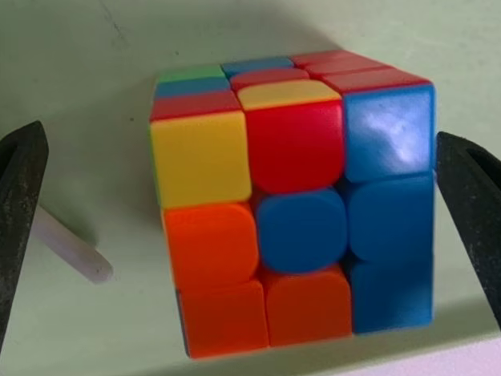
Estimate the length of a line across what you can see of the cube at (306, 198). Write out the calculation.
True span ≈ 5.5 cm
Endpoints: (162, 216), (433, 184)
Apparent span = sqrt((433 - 162)^2 + (216 - 184)^2) = 273 px
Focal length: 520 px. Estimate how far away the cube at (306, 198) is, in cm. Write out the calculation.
Depth = focal length * true span / apparent span = 520 * 5.5 / 273 = 10.5 cm
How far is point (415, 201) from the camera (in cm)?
10.4
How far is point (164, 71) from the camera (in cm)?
14.8
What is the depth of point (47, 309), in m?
0.171
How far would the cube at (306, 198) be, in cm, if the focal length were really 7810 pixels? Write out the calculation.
Depth = focal length * true span / apparent span = 7810 * 5.5 / 273 = 157.3 cm
